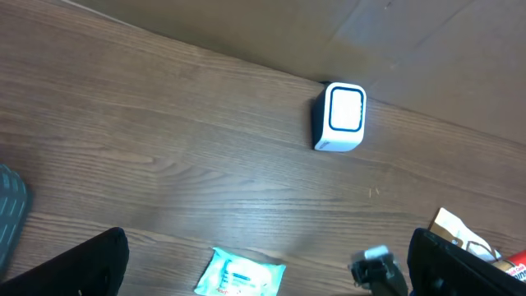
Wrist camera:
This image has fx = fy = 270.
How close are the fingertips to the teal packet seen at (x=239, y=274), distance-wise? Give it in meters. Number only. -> 0.404
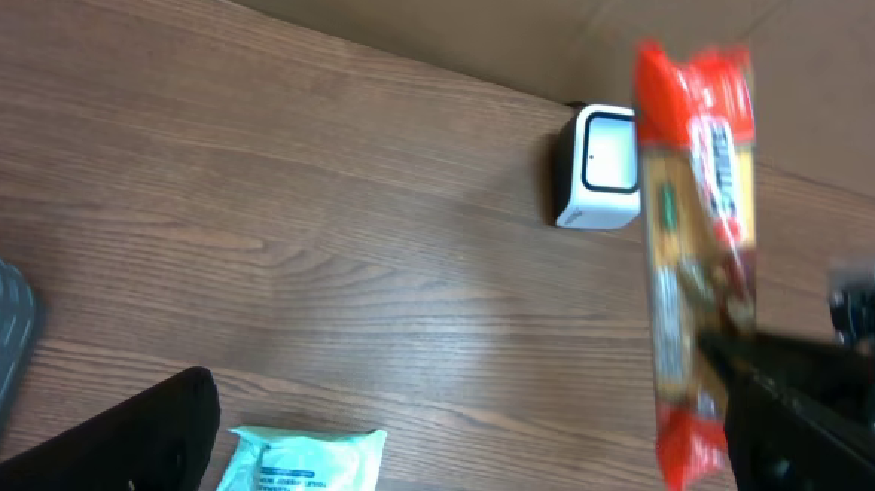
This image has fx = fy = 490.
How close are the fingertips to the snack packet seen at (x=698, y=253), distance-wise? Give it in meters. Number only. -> 0.237
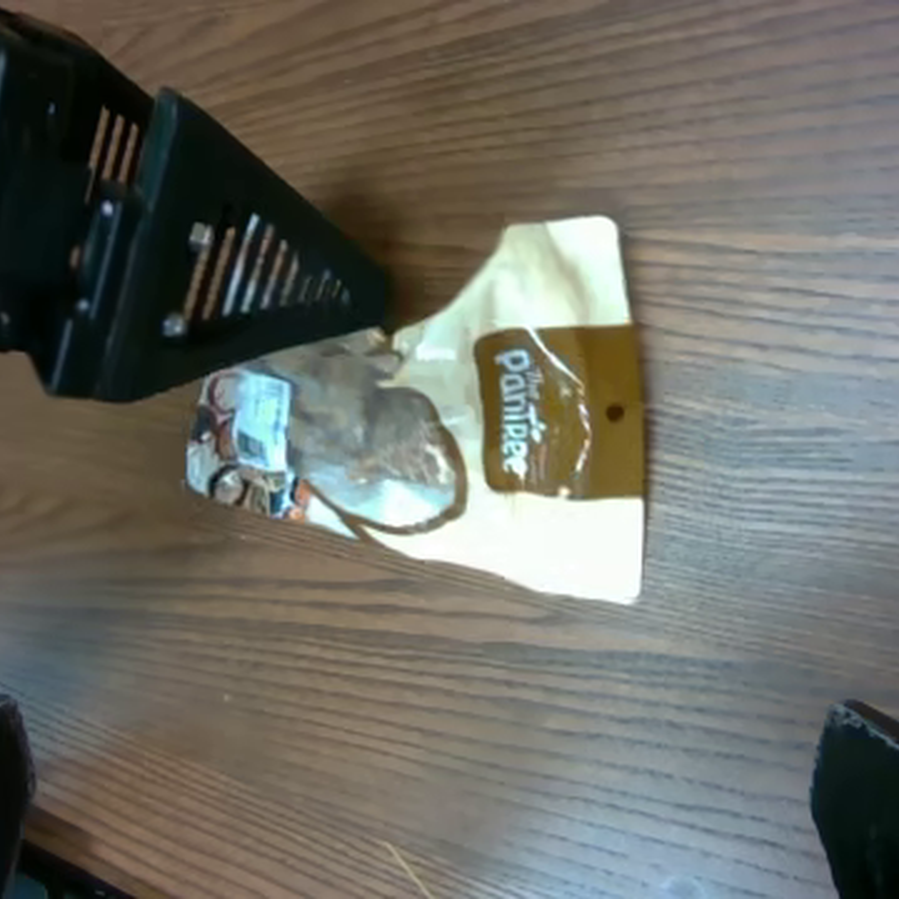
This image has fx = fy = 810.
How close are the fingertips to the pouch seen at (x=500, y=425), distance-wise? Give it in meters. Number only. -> 0.241
